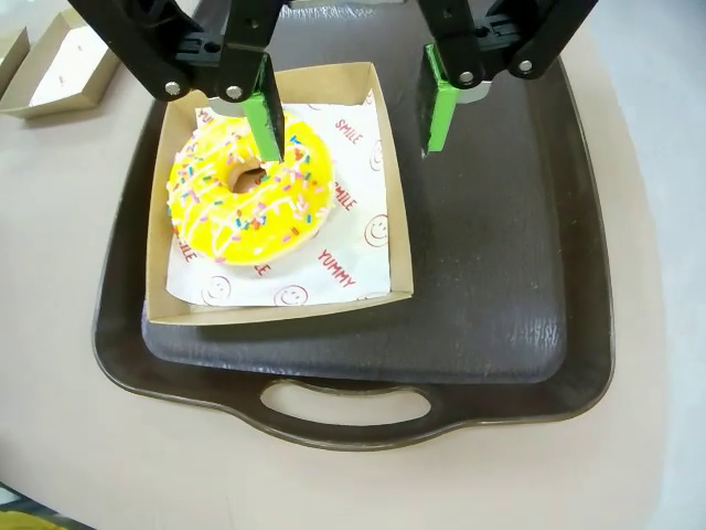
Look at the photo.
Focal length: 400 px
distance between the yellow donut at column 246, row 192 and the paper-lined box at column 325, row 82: 9 centimetres
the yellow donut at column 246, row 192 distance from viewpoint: 20 centimetres
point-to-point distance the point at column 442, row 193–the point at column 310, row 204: 9 centimetres
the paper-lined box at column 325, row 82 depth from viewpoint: 23 centimetres
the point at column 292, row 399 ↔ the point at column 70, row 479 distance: 17 centimetres
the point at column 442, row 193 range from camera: 24 centimetres
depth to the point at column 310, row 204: 19 centimetres
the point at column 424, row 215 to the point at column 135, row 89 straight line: 25 centimetres
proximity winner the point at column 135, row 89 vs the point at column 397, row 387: The point at column 397, row 387
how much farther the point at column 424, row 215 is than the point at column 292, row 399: 3 centimetres
